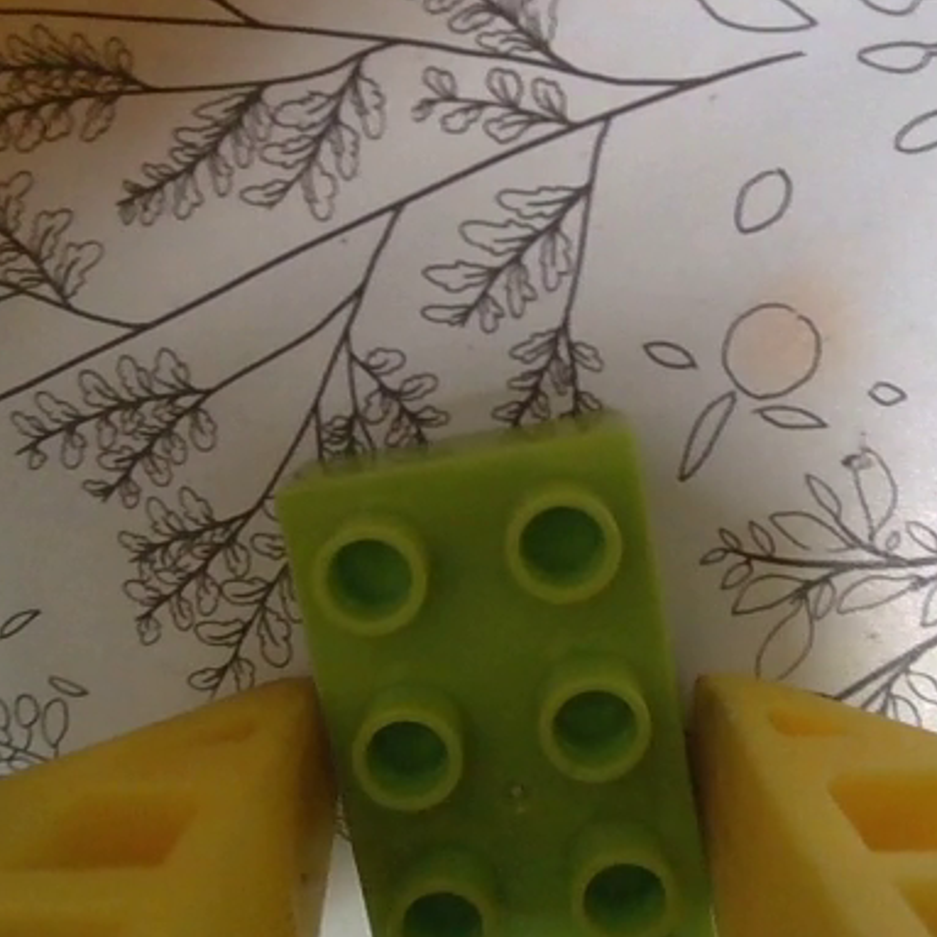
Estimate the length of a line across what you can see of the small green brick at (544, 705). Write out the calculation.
True size ~ 3.0 cm
Endpoints: (333, 743), (673, 682)
Size in the image = sqrt((673 - 333)**2 + (743 - 682)**2) = 345 px
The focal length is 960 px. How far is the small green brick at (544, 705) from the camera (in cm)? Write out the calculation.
Depth = focal length * true size / size in the image = 960 * 3.0 / 345 = 8.3 cm
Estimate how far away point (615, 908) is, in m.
0.085
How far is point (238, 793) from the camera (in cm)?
6.9
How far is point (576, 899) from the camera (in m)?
0.082
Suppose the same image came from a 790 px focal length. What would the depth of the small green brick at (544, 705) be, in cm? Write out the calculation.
Depth = focal length * true size / size in the image = 790 * 3.0 / 345 = 6.9 cm
